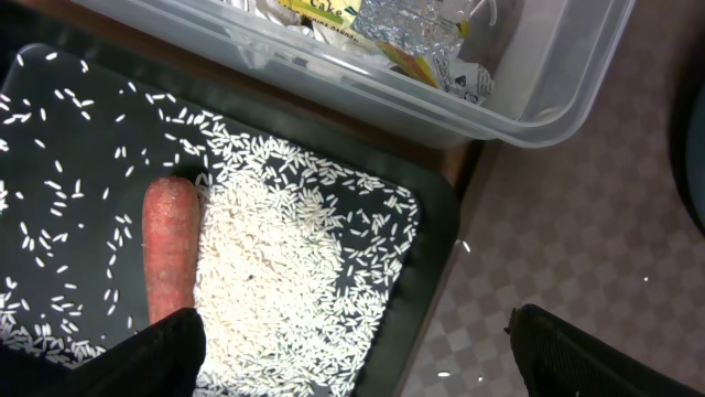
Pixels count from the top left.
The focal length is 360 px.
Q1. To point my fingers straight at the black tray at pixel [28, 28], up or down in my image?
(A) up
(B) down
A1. (A) up

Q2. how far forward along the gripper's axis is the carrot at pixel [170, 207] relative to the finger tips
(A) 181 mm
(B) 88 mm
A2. (B) 88 mm

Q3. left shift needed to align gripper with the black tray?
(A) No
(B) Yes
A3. (B) Yes

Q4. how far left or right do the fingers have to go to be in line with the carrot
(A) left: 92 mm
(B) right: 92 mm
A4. (A) left: 92 mm

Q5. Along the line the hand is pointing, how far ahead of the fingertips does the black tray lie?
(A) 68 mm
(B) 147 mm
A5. (B) 147 mm

